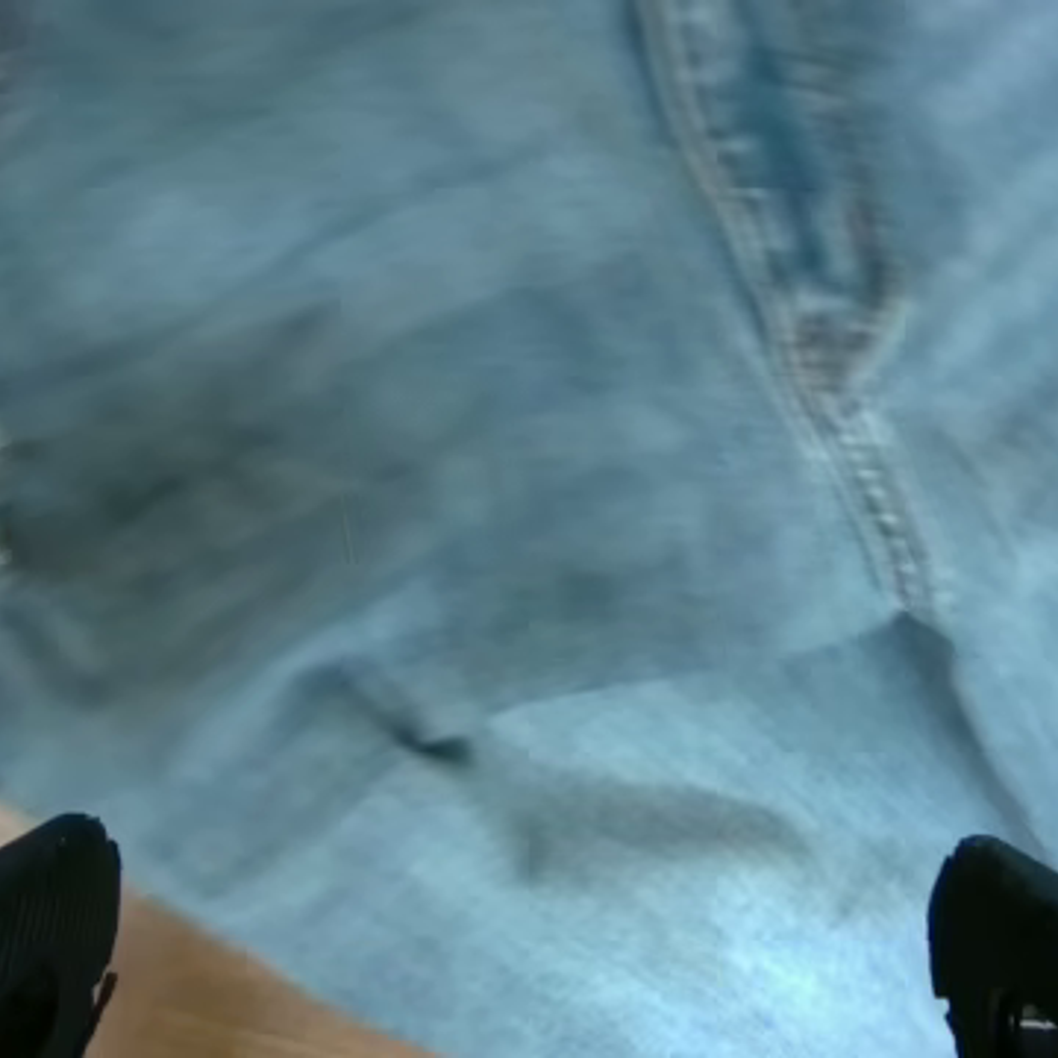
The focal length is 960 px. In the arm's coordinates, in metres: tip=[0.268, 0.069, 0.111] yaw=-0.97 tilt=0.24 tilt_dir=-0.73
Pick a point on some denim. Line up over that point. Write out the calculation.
Denim: pixel (577, 465)
Going straight down, the gripper lands at: (395, 474)
Error right in the image ≈ 0.040 m
Error up in the image ≈ -0.001 m
Image right, in the arm's axes = (cos(yaw), sin(yaw)) = (cos(-0.97), sin(-0.97)) = (0.565, -0.825)
Image up, in the arm's axes = (-sin(yaw), cos(yaw)) = (0.825, 0.565)
Move = error right · image right + error up · image up = 0.040 · (0.565, -0.825) + (-0.001) · (0.825, 0.565) = (0.022, -0.034) m
Goal = tip + move = (0.268, 0.069) + (0.022, -0.034) = (0.290, 0.035) m
Distance to move = √(0.022² + (-0.034)²) = 0.040 m
Lined up already (within 0.02 m)? 0.040 ≥ 0.02, so no
